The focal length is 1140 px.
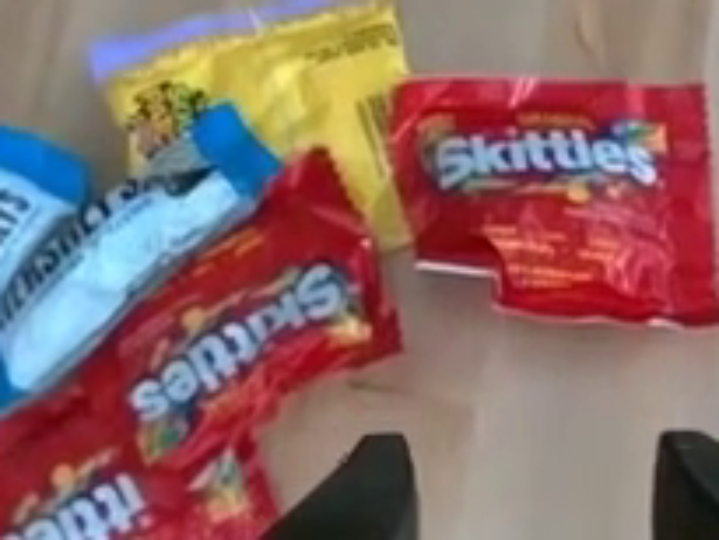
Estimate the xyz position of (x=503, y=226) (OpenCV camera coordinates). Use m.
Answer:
(0.034, -0.010, 0.268)

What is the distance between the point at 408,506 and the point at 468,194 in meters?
0.190

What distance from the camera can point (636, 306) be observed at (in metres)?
0.266

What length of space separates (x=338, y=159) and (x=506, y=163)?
0.044 m

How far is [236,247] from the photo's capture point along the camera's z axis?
0.287 meters

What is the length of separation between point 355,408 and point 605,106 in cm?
10.0

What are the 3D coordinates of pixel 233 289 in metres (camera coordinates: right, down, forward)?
(-0.030, 0.005, 0.282)

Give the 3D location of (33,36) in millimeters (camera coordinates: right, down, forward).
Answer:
(-91, -65, 333)

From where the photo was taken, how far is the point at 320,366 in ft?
0.877

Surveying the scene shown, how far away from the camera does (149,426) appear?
0.275 m

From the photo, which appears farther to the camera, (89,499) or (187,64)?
(187,64)

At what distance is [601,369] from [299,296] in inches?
2.97

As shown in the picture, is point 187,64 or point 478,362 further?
point 187,64

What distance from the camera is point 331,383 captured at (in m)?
0.287

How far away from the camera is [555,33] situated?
30.6cm

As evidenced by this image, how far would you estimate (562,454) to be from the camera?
0.272 metres

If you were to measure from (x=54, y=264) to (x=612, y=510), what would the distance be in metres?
0.146

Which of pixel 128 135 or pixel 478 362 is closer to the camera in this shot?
pixel 478 362

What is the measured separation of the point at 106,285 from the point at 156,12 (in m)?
0.091

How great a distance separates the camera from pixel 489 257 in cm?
26.4

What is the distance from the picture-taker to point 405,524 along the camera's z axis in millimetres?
87
